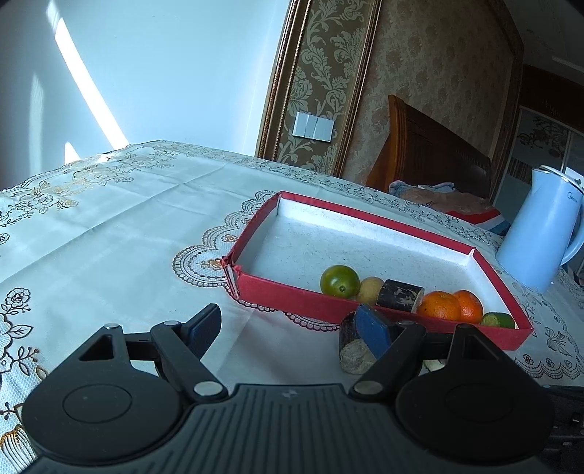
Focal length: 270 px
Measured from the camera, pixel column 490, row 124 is 73.6 inches away.
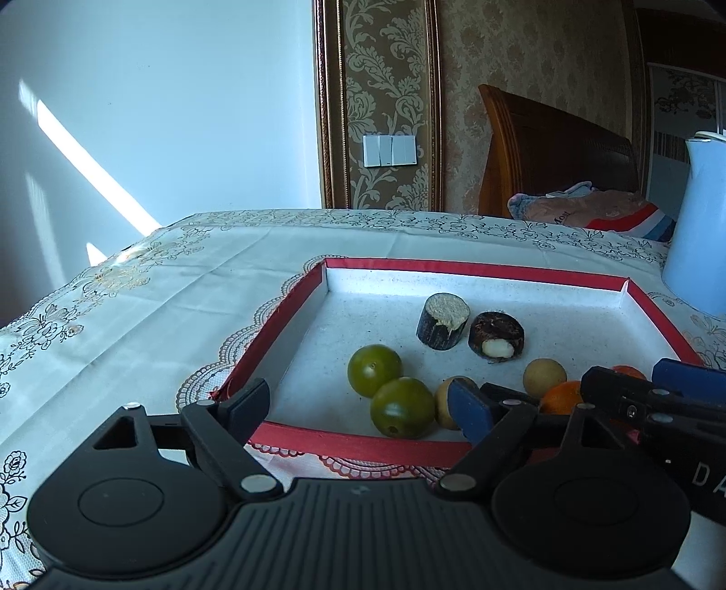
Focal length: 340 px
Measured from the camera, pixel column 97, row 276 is 16.0 inches away.
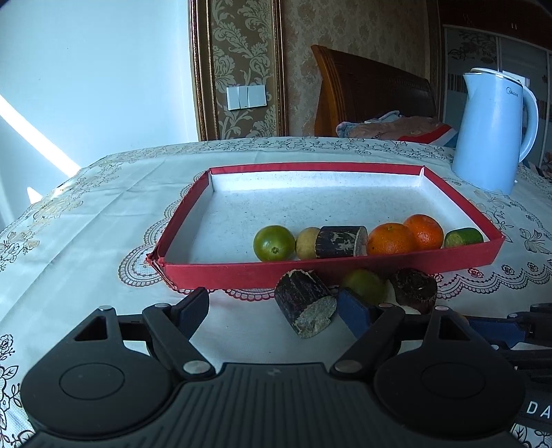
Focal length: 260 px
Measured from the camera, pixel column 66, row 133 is 23.5 inches away.
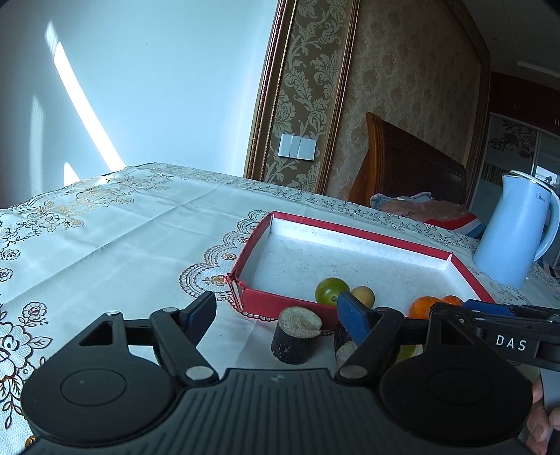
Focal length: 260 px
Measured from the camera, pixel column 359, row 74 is 42.7 inches away.
